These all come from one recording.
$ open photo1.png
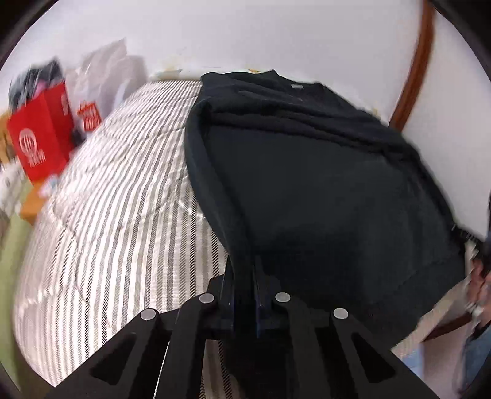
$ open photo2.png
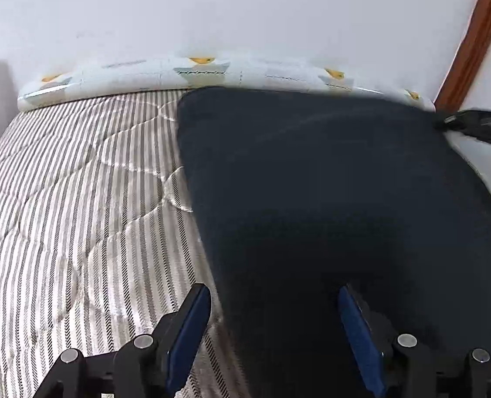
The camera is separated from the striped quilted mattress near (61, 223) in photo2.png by 7 inches.
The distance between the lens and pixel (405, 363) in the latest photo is 2 inches.
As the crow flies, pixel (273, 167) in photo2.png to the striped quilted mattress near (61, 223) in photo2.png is 7 inches.
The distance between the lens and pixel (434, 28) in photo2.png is 16 inches.
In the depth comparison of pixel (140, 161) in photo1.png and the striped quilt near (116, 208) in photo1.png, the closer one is the striped quilt near (116, 208) in photo1.png.
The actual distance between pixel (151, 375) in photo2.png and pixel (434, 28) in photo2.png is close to 29 inches.
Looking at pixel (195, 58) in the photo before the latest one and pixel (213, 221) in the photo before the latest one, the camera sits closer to pixel (213, 221) in the photo before the latest one.
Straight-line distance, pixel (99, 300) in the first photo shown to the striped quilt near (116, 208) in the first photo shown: 3 inches.
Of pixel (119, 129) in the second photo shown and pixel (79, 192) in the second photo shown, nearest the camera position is pixel (79, 192) in the second photo shown.
